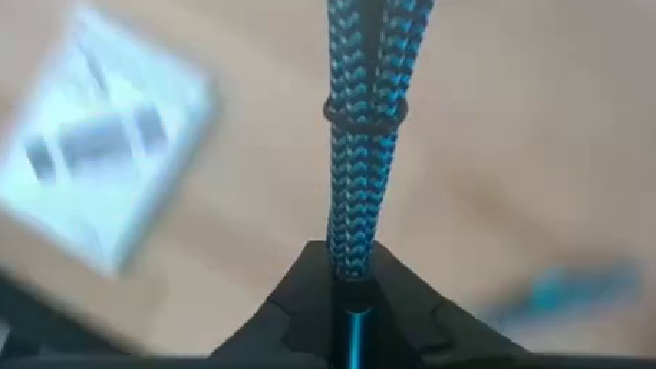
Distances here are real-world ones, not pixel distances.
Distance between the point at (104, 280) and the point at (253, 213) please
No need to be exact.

around 0.10 m

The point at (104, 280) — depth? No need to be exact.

around 0.26 m

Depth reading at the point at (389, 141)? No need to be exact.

around 0.08 m

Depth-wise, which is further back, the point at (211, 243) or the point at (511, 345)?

the point at (211, 243)

